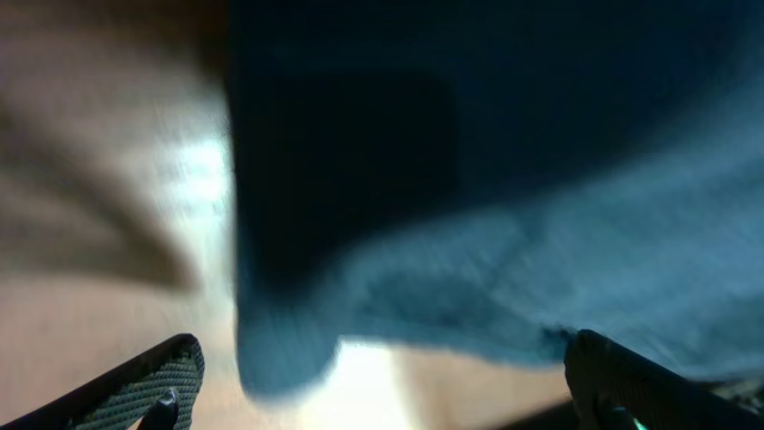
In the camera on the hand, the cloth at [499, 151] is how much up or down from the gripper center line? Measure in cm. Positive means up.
3.9

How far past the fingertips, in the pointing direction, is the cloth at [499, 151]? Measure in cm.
3.9

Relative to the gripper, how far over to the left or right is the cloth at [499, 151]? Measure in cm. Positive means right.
3.4

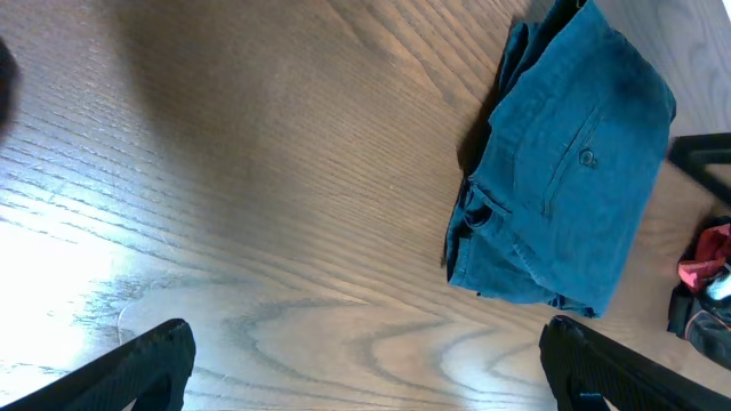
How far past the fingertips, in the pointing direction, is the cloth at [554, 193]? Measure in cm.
26.3

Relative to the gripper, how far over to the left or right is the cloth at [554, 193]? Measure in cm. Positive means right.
18.4

